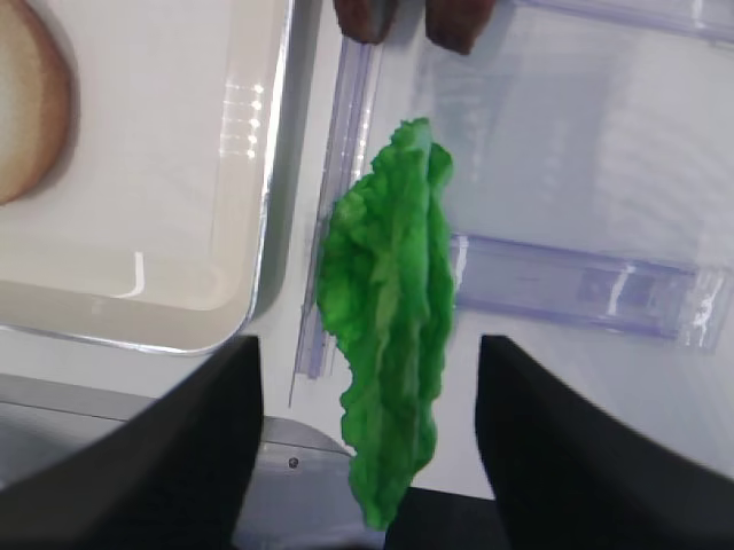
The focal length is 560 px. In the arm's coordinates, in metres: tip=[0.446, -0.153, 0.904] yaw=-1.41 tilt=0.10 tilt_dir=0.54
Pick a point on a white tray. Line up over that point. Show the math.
White tray: pixel (133, 251)
Where the gripper would land: (376, 251)
Offset right in the image: about -0.106 m
Offset up in the image: about -0.009 m
Image right, in the arm's axes = (cos(yaw), sin(yaw)) = (cos(-1.41), sin(-1.41)) = (0.160, -0.987)
Image up, in the arm's axes = (-sin(yaw), cos(yaw)) = (0.987, 0.160)
Move = offset right * image right + offset up * image up = -0.106 * (0.160, -0.987) + (-0.009) * (0.987, 0.160) = (-0.026, 0.103) m
New position = tip + move = (0.446, -0.153) + (-0.026, 0.103) = (0.420, -0.050) m
Distance to move = sqrt((-0.026)^2 + 0.103^2) = 0.106 m
Lined up to begin with (within 0.02 m)? 0.106 >= 0.02, so no
